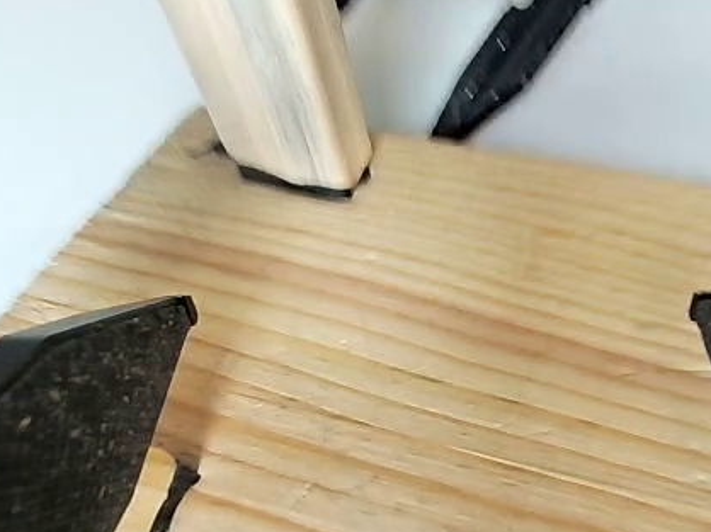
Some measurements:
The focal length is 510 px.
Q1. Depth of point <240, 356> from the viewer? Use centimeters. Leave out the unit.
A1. 12.3

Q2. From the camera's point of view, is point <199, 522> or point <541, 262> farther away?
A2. point <541, 262>

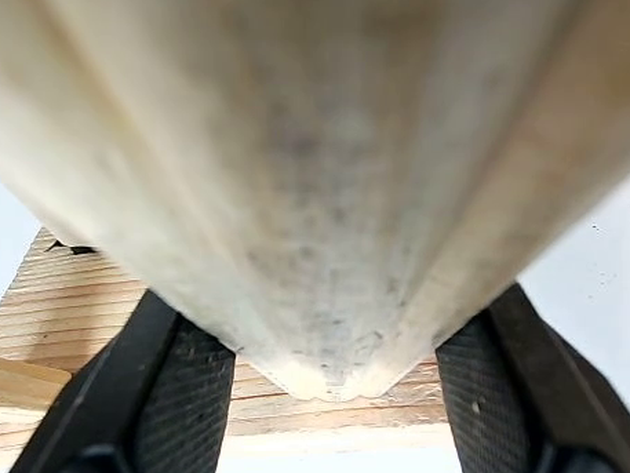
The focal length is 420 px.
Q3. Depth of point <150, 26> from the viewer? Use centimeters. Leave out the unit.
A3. 3.6

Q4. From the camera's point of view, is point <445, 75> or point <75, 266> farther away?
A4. point <75, 266>

